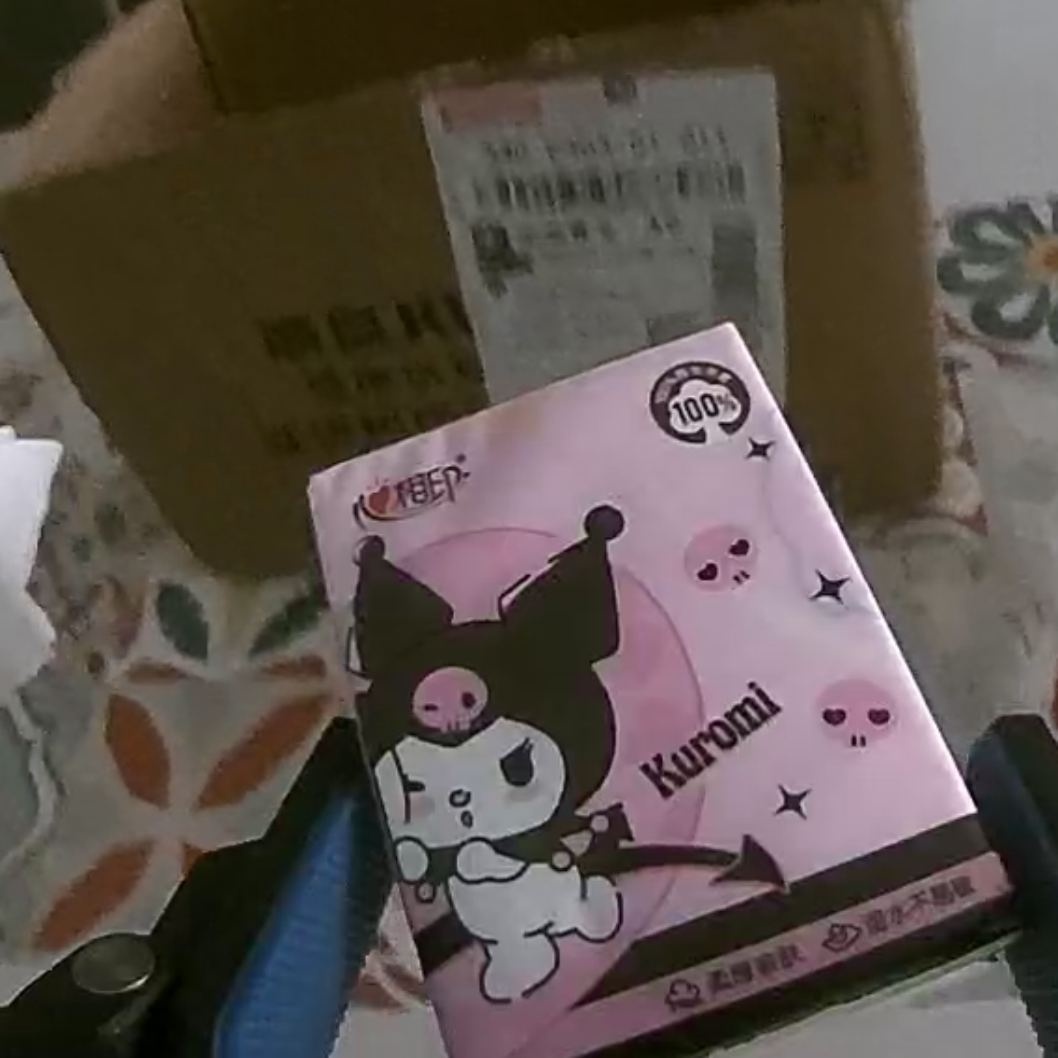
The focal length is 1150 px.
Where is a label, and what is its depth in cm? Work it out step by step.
Position in the image: (607, 206)
Edges: (452, 243), (780, 226)
Size in pixels = √((780 - 452)² + (243 - 226)²) = 328 px
Actual size ≈ 7.4 cm
Distance = focal length · actual size / size in pixels = 1150 · 7.4 / 328 = 25.9 cm
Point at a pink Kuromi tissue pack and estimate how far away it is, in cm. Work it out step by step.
Position in the image: (680, 812)
Edges: (382, 813), (883, 622)
Size in pixels = √((883 - 382)² + (813 - 622)²) = 536 px
Actual size ≈ 4.9 cm
Distance = focal length · actual size / size in pixels = 1150 · 4.9 / 536 = 10.5 cm
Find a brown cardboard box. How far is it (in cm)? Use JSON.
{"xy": [213, 222], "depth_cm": 25.2}
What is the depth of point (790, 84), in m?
0.228
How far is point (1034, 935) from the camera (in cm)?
8.9
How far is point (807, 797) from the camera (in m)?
0.096
